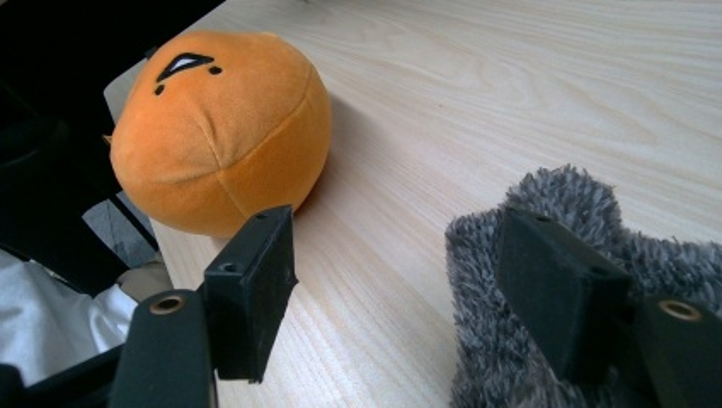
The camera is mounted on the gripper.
Width across the orange toy at (222, 141), please. Answer: Approximately 10.1 cm
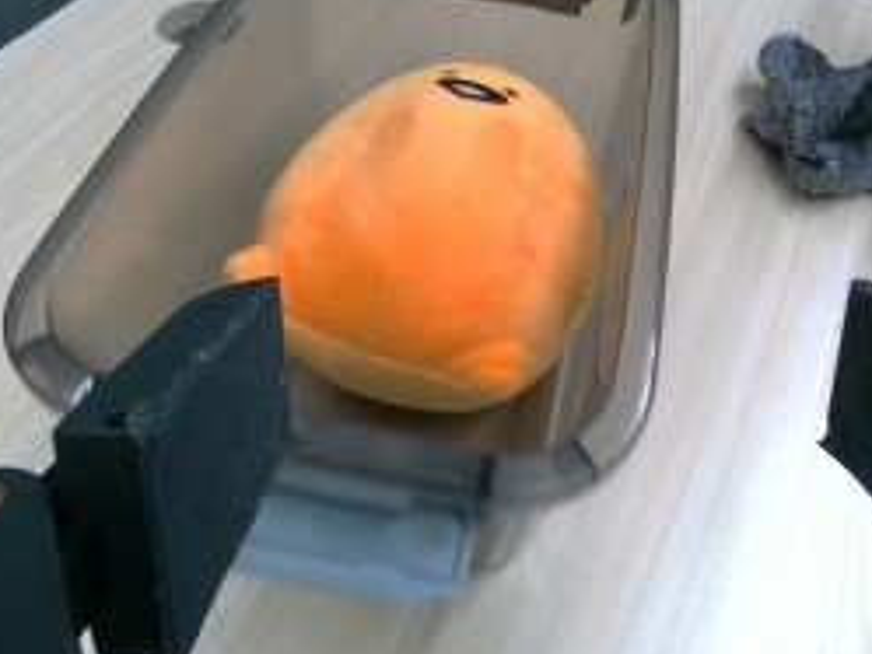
Width across the plush at (436, 225), please. Answer: Approximately 13.4 cm
